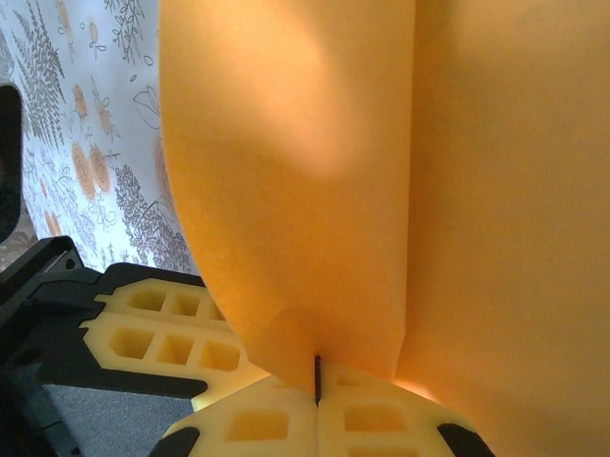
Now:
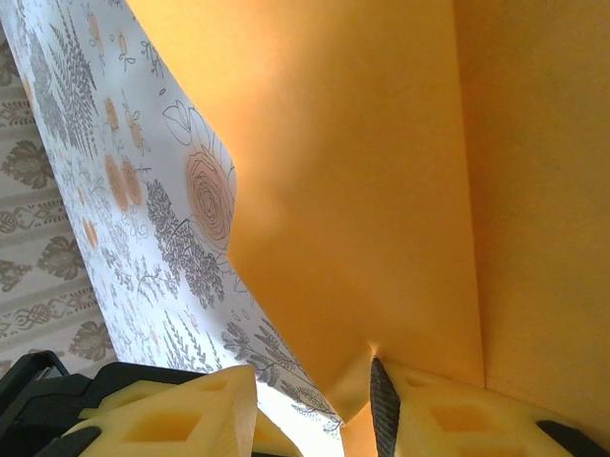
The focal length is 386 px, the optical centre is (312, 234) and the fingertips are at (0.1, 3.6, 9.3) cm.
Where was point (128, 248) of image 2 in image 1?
[94, 237]
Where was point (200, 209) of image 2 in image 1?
[168, 190]
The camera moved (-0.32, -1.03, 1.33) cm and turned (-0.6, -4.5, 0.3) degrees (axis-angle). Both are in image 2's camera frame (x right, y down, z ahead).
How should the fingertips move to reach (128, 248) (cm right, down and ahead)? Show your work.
Same point in image 1: (94, 237)
Lens distortion: small
Without the rotation = (94, 237) rotated by (0.6, 4.5, -0.3) degrees = (132, 234)
Shift in y = 234 − 248 = -14 px
Pixels from centre = 234 − 234 = 0 px
Depth = (focal length × move down − pixels from centre × move ahead) / shift = (386 × (-1.03) − 0 × 1.33) / (-14) = (-397.58 − 0) / (-14) = -397.58 / (-14) = 28.4 cm
Right of the camera ≈ -13.7 cm
Down from the camera ≈ 1.0 cm
Offset = (right, down, depth) − fingertips = (-13.7, 1.0, 28.4) − (0.1, 3.6, 9.3) = (-13.8, -2.6, 19.1) cm
Between the fingers? no
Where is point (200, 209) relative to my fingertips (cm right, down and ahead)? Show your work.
Same point in image 1: (168, 190)
Lens distortion: small
Without the rotation = (168, 190) rotated by (0.6, 4.5, -0.3) degrees = (201, 188)
Shift in y = 188 − 209 = -21 px
Pixels from centre = 188 − 234 = -46 px
Depth = (focal length × move down − pixels from centre × move ahead) / shift = (386 × (-1.03) − (-46) × 1.33) / (-21) = (-397.58 − (-61.18)) / (-21) = -336.4 / (-21) = 16.0 cm
Right of the camera = (x − centre x) × depth / focal length = (200 − 312) × 16.0 / 386 = -4.6 cm
Down from the camera = (y − centre y) × depth / focal length = (209 − 234) × 16.0 / 386 = -1.0 cm
Offset = (right, down, depth) − fingertips = (-4.6, -1.0, 16.0) − (0.1, 3.6, 9.3) = (-4.7, -4.6, 6.7) cm
Between the fingers? no
